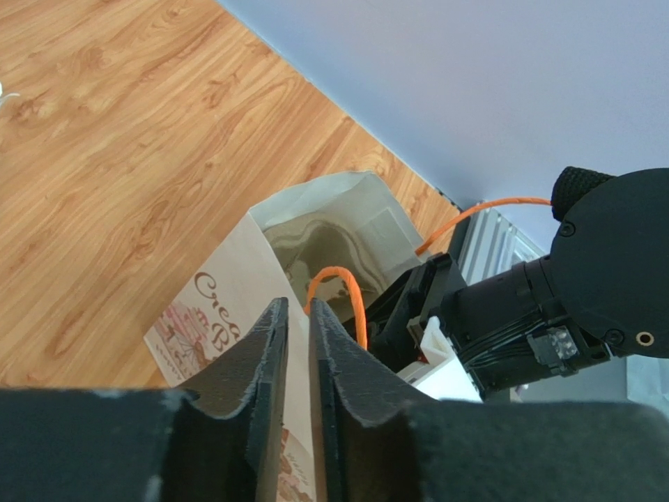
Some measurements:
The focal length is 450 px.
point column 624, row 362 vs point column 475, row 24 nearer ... Point column 475, row 24
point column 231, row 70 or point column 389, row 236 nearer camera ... Point column 389, row 236
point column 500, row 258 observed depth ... 32.4 inches
